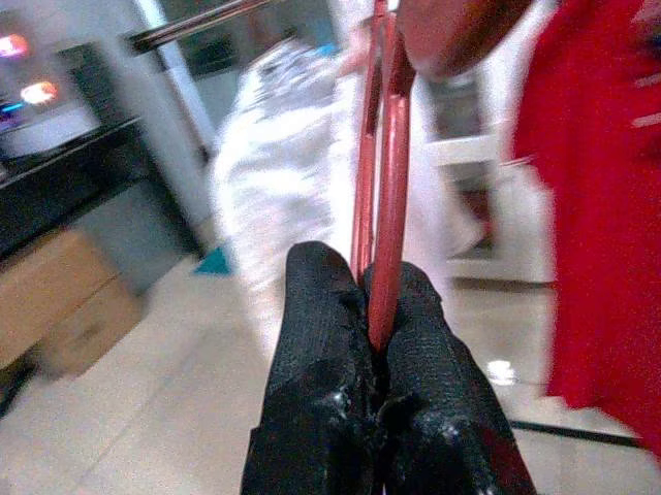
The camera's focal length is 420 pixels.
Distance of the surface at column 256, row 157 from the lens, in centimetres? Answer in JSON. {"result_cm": 49.6}
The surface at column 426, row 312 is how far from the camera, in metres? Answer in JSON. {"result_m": 0.070}
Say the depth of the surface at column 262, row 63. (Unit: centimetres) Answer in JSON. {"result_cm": 49.1}
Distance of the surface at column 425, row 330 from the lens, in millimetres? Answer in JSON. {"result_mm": 66}
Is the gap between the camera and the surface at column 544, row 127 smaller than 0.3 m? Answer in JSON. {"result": false}
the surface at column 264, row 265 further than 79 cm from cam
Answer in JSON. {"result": false}
